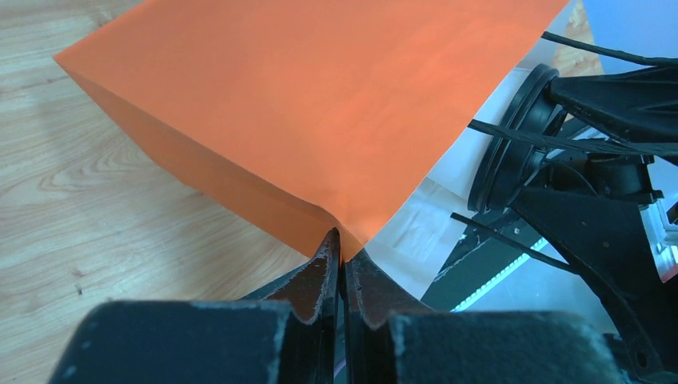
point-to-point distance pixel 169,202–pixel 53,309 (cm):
12.6
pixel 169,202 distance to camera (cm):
33.0
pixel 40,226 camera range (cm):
28.7
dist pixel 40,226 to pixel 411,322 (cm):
36.6
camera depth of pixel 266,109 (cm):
15.1
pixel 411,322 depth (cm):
3.3
